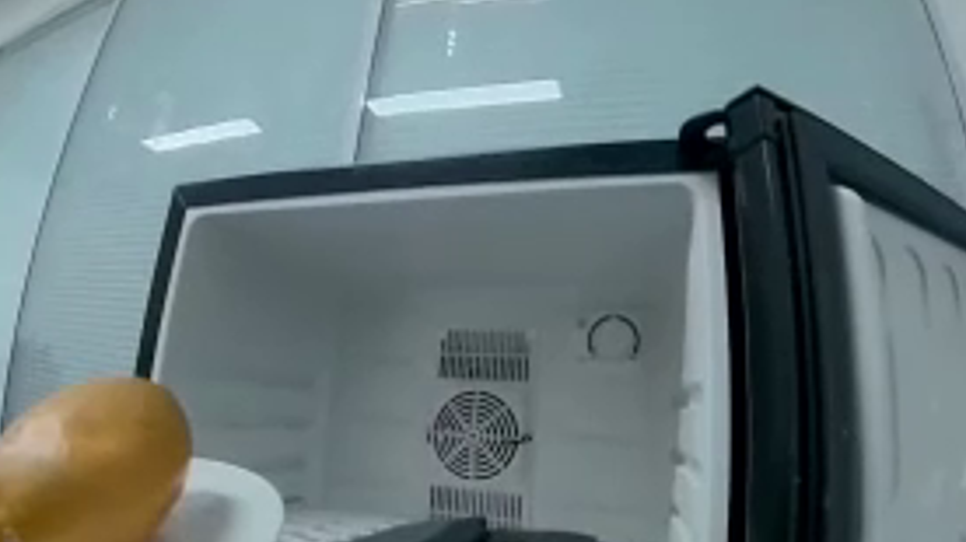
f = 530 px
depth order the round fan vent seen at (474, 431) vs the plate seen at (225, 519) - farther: the round fan vent
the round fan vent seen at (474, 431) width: 7.8 cm
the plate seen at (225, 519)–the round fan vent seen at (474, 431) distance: 28.5 cm
